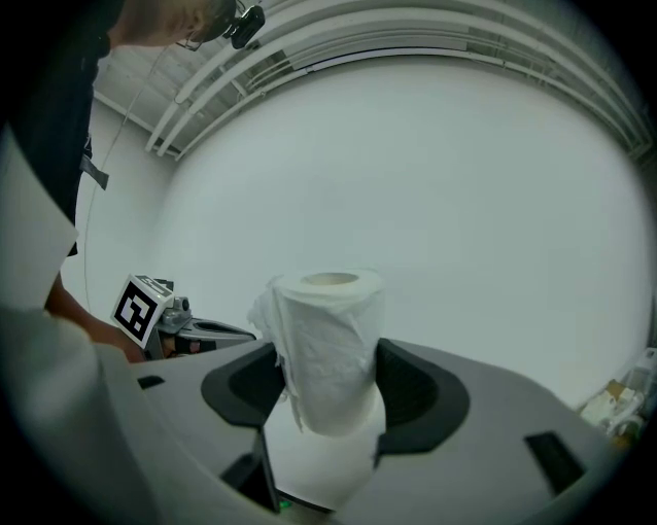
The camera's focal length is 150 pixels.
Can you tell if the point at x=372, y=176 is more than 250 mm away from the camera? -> Yes.
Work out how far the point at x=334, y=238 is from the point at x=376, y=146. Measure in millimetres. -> 349 mm.
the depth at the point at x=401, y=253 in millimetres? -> 359 mm.
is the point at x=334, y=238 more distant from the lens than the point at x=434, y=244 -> Yes.
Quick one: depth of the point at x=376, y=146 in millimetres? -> 433 mm.
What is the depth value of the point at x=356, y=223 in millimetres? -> 410 mm.
